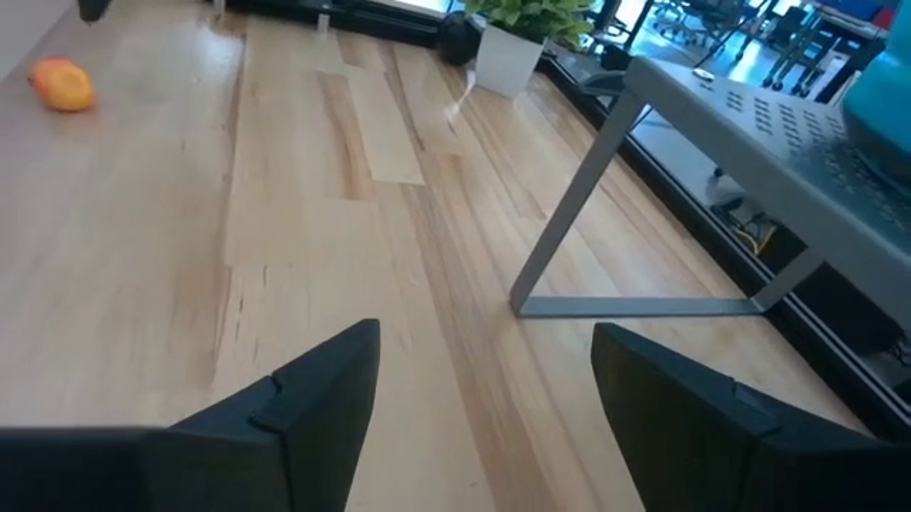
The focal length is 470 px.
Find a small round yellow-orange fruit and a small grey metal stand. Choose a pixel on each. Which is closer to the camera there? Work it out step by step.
Small round yellow-orange fruit: at (61, 83), depth ≈ 28.2 cm
Small grey metal stand: at (770, 134), depth ≈ 15.1 cm
Comparison: 15.1 < 28.2
Closer to the camera: small grey metal stand
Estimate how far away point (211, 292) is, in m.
0.228
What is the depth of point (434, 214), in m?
0.330
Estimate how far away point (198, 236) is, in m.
0.252
